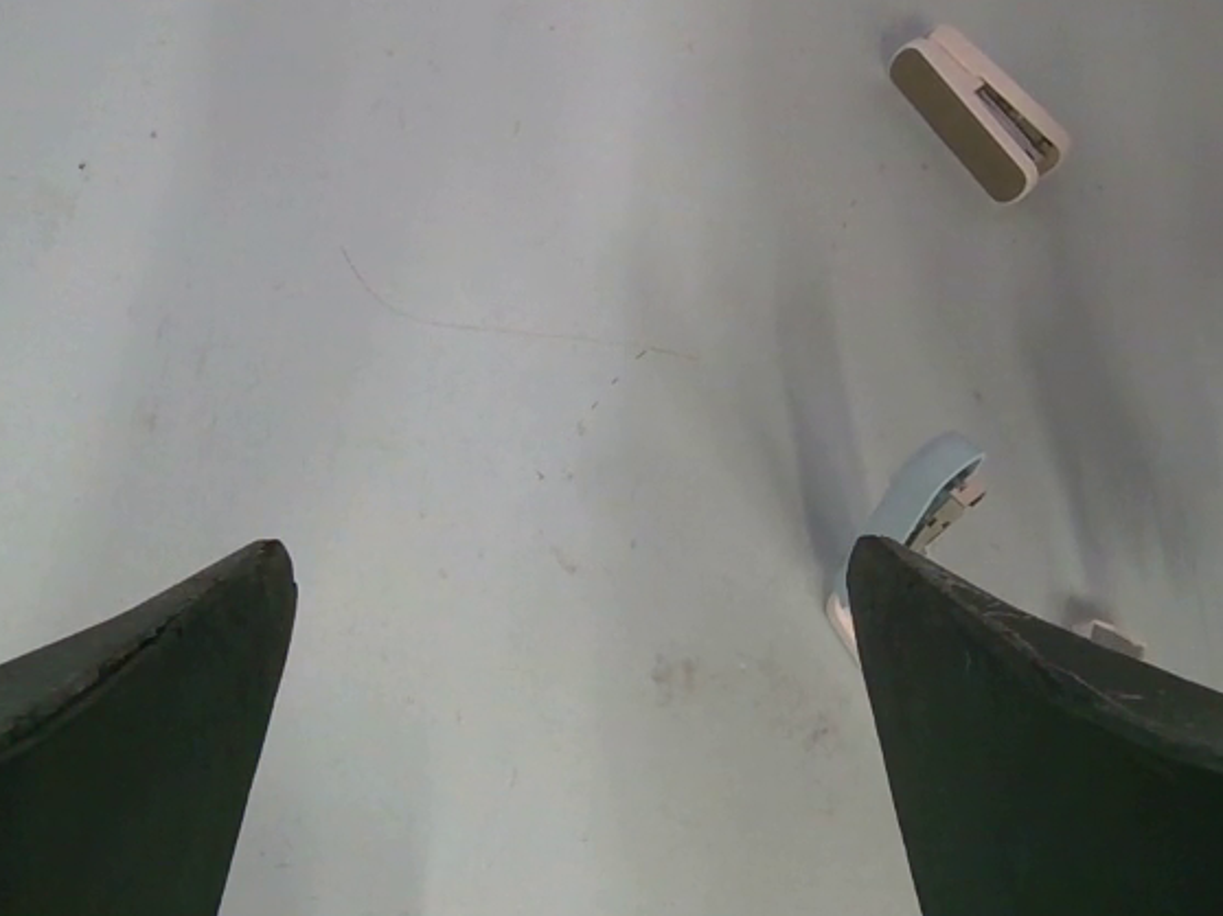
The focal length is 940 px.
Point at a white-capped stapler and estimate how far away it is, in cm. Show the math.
Location: (976, 106)
Opposite edges: (909, 45), (1041, 176)
Span in pixels = √((1041 − 909)² + (176 − 45)²) = 186 px
Real span ≈ 9.9 cm
Depth = focal length × real span / span in pixels = 940 × 9.9 / 186 = 50.0 cm
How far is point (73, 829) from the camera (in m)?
0.084
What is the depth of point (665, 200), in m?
0.456
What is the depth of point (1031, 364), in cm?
48.8
